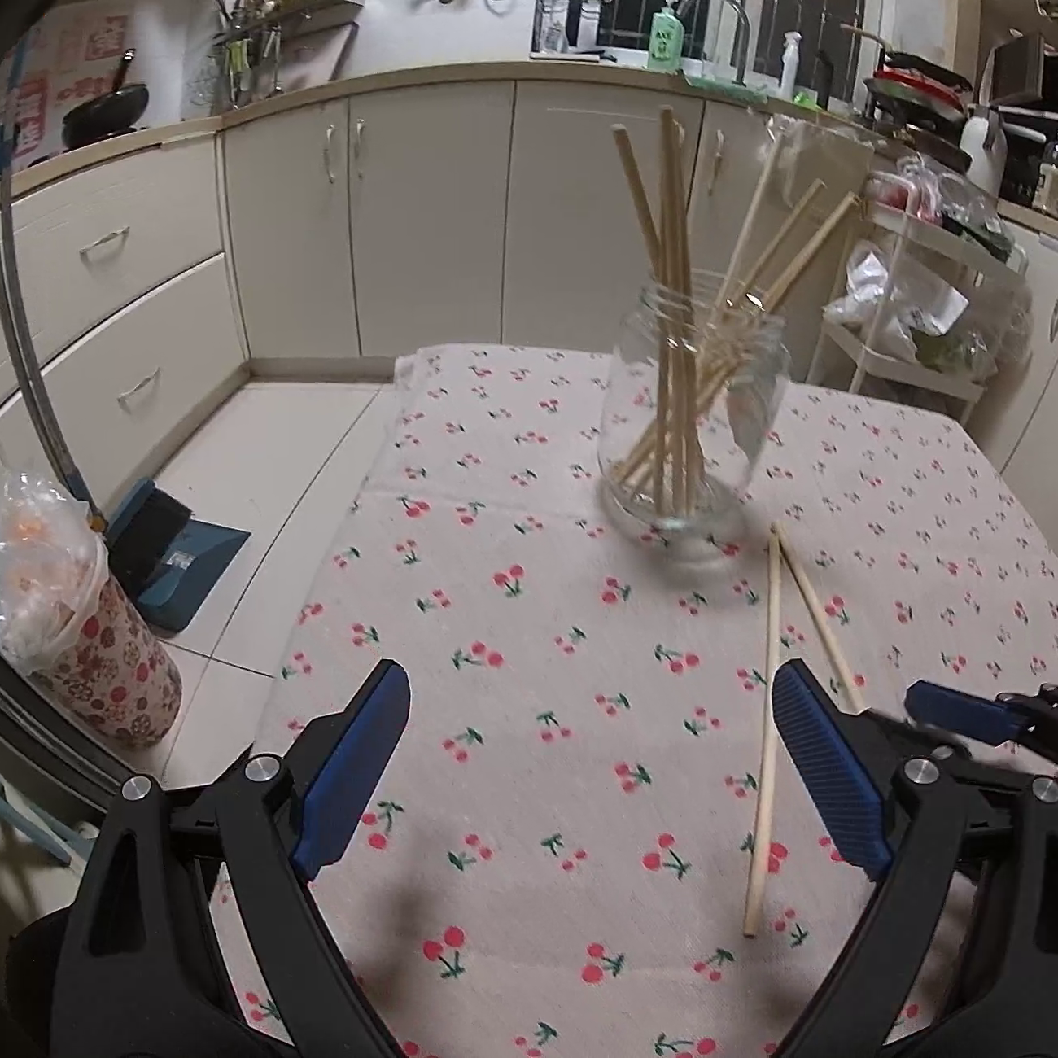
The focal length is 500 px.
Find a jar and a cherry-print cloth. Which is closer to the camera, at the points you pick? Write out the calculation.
Jar: at (697, 376), depth ~ 20.8 cm
Cherry-print cloth: at (539, 880), depth ~ 12.7 cm
Depths: 12.7 < 20.8
Closer: cherry-print cloth
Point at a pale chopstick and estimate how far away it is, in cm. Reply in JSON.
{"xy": [756, 880], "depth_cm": 13.1}
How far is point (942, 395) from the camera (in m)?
0.884
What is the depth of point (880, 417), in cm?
38.1
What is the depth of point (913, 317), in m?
0.714
